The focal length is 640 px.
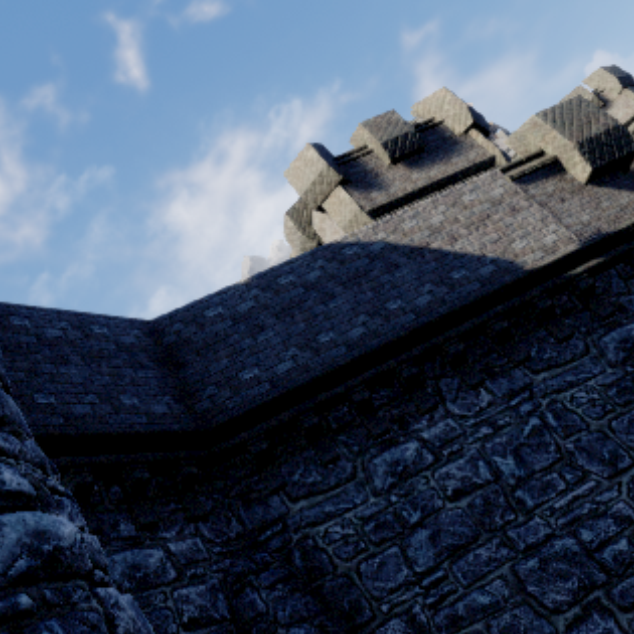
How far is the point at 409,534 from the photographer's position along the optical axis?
10834mm

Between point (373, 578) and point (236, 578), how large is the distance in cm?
207

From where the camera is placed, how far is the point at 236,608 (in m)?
9.58

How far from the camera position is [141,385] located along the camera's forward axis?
1067 cm

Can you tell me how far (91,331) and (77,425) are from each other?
2137 millimetres

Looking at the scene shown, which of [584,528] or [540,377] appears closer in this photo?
[584,528]

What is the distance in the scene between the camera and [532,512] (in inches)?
439

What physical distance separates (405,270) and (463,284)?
43.3 inches

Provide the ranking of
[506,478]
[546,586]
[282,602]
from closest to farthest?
1. [282,602]
2. [546,586]
3. [506,478]

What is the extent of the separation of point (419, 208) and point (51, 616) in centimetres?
1160

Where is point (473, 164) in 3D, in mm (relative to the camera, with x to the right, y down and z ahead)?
(4755, -4875, 20661)

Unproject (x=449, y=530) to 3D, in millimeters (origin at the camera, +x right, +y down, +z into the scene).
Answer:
(1943, 3217, 10910)

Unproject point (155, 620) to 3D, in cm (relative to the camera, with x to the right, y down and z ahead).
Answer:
(-212, 384, 853)

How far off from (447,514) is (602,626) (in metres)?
2.36

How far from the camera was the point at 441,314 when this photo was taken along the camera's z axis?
1244cm

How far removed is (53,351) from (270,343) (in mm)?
3966

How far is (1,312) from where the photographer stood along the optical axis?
9.50m

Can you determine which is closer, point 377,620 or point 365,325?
point 377,620

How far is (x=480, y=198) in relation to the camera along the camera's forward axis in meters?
14.2

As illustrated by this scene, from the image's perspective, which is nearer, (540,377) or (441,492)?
(441,492)

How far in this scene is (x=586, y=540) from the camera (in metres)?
11.0

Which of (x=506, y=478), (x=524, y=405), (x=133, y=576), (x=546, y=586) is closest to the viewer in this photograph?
(x=133, y=576)

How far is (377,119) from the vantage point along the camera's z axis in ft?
69.1
